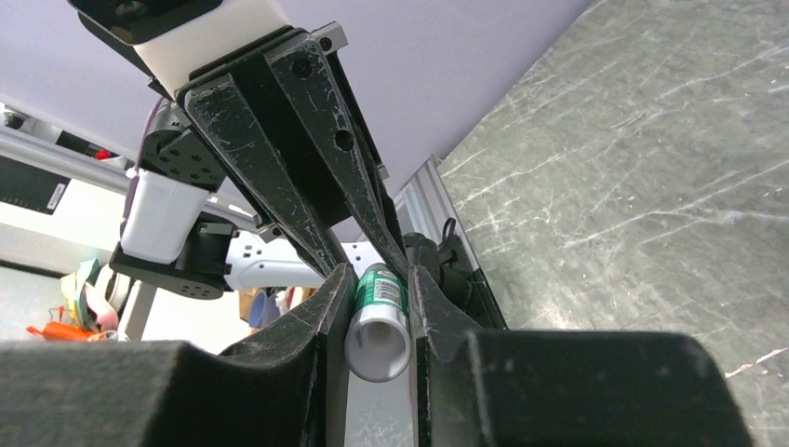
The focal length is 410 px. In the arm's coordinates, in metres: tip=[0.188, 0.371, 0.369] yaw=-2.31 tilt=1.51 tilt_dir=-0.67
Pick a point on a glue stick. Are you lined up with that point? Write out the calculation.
Glue stick: at (379, 337)
Spot straight below the gripper: (389, 273)
Gap right in the picture ≈ 0.009 m (measured in the arm's xy plane; from this camera angle, the point appears left of the landing spot)
Gap up in the picture ≈ -0.029 m
Picture right, in the arm's axes = (cos(yaw), sin(yaw)) = (cos(-2.31), sin(-2.31)) = (-0.674, -0.739)
Picture up, in the arm's axes = (-sin(yaw), cos(yaw)) = (0.739, -0.674)
Move = gap right · picture right + gap up · picture up = 0.009 · (-0.674, -0.739) + (-0.029) · (0.739, -0.674) = (-0.027, 0.013) m
Goal = tip + move = (0.188, 0.371) + (-0.027, 0.013) = (0.161, 0.384) m
Length of the move = √((-0.027)² + 0.013²) = 0.030 m
Lined up (within 0.02 m)? 0.030 ≥ 0.02, so no
